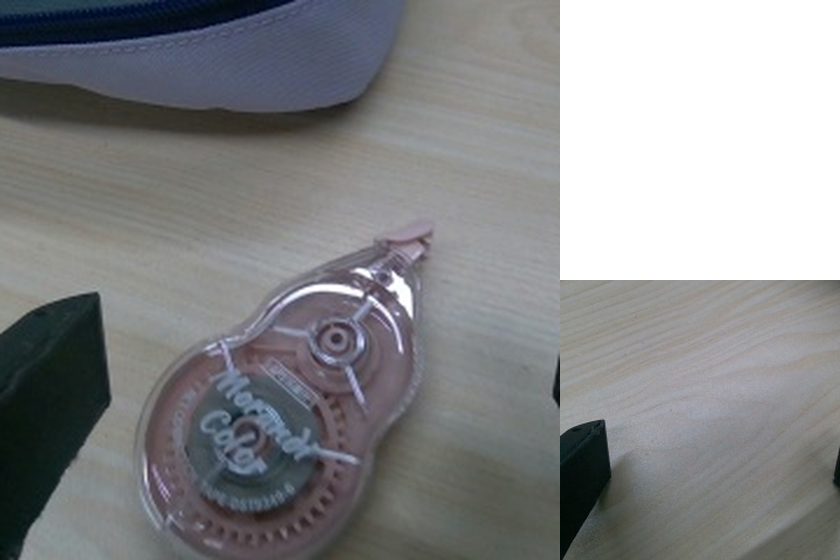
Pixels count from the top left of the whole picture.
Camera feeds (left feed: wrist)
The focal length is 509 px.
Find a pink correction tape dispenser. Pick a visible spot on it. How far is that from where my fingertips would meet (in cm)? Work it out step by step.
Where the fingertips would meet: at (326, 309), depth ≈ 11.2 cm
Pink correction tape dispenser: at (295, 409), depth ≈ 10.4 cm
Forward = object depth - fingertip depth = 10.4 - 11.2 = -0.8 cm
Right of the fingertips ≈ -0.7 cm
Down from the fingertips ≈ 2.0 cm
Total distance = sqrt(forward^2 + right^2 + down^2) = sqrt((-0.8)^2 + (-0.7)^2 + 2.0^2) = 2.3 cm
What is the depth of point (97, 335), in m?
0.086
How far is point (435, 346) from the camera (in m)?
0.128
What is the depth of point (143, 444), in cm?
10.7
